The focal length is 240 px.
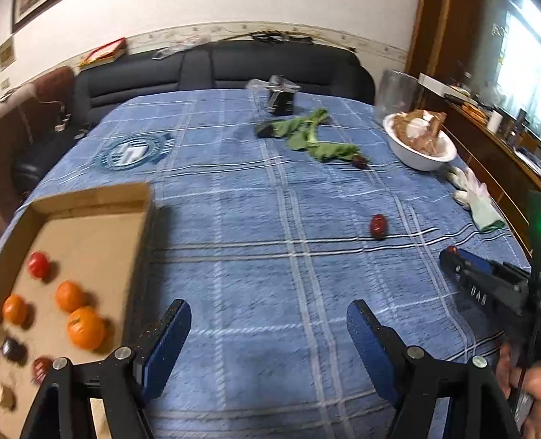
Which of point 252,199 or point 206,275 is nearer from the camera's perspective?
point 206,275

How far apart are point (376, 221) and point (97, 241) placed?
31.3cm

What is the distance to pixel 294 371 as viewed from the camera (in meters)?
0.155

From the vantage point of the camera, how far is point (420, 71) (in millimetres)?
974

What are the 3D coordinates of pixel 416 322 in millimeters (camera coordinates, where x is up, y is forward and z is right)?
(-94, 185, 138)

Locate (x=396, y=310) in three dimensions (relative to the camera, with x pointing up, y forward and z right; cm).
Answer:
(-8.3, 19.4, 11.8)

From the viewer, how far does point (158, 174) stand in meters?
0.315

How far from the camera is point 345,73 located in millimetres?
1112

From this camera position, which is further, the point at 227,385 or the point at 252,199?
the point at 252,199

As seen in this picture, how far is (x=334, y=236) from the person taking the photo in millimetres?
255

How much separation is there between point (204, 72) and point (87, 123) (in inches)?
31.03

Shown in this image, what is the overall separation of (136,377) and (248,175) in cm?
28.2

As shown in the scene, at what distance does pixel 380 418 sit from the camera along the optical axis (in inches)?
4.85

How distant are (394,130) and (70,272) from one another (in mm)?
515

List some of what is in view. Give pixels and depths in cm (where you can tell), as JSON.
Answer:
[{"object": "cardboard tray", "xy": [92, 204], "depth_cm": 23.7}, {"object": "tomato", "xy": [38, 265]}]

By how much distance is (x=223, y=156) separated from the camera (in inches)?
13.74

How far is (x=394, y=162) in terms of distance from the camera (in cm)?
37.2

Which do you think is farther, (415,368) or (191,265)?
(191,265)
